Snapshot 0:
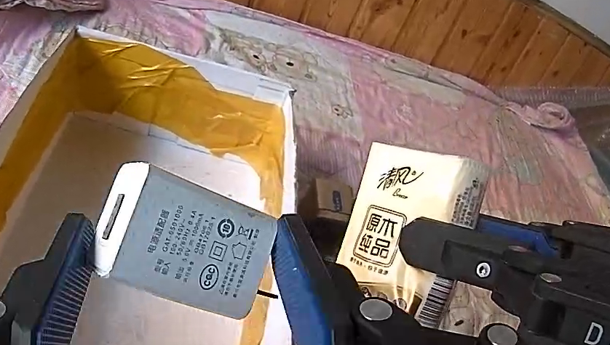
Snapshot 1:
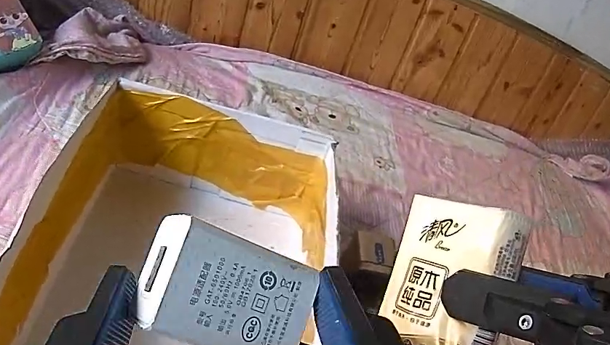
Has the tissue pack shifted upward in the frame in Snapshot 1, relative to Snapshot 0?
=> No.
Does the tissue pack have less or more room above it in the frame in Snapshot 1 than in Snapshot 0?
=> More.
